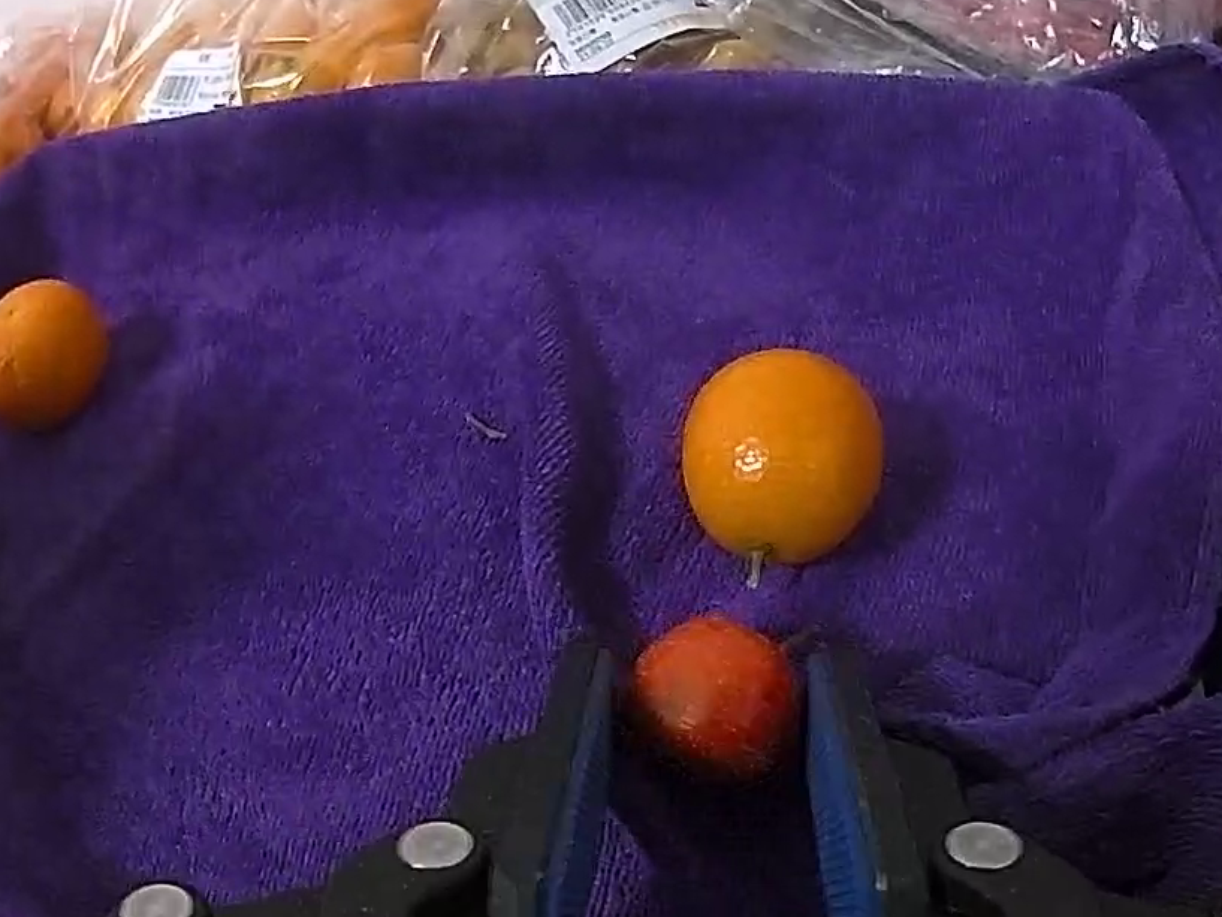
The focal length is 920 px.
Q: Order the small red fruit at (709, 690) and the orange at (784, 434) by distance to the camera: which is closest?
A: The small red fruit
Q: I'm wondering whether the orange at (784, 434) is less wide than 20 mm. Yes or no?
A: No
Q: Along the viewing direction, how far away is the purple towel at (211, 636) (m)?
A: 0.150 m
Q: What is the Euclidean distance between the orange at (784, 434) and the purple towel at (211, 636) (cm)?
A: 11.0 cm
